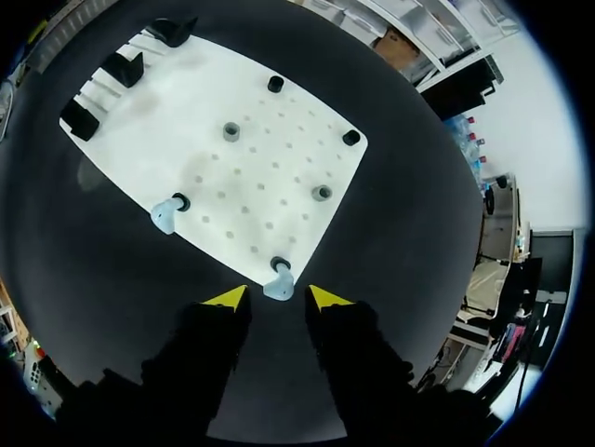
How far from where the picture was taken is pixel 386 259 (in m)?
0.177

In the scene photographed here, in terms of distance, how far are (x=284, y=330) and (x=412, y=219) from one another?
0.178m

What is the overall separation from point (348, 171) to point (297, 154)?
1.87 inches

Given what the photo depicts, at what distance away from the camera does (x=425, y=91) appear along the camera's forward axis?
3.257 feet

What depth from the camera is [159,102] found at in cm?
11.6

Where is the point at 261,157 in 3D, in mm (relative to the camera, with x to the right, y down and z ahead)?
(-18, -44, 139)

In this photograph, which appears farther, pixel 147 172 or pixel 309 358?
pixel 309 358

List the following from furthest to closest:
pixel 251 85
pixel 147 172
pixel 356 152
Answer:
pixel 356 152 > pixel 251 85 > pixel 147 172

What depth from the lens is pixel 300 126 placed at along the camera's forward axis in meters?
0.149

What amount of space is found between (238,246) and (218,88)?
0.129 meters

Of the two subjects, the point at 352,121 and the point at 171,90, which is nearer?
the point at 171,90

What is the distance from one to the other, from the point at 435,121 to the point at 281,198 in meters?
0.304

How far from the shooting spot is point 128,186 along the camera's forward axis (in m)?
0.111

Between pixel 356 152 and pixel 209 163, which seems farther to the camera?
pixel 356 152

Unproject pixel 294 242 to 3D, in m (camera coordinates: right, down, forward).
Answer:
(0.006, 0.019, 0.144)

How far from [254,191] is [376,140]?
0.140m

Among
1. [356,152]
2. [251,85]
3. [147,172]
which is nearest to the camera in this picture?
[147,172]

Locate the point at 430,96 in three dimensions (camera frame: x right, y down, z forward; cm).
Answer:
(112.8, -93.9, 99.1)

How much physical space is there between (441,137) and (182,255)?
0.380m

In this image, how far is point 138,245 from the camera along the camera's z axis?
117mm

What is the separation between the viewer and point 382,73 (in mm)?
195

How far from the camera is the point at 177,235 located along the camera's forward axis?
0.126 meters

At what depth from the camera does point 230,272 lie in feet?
0.447
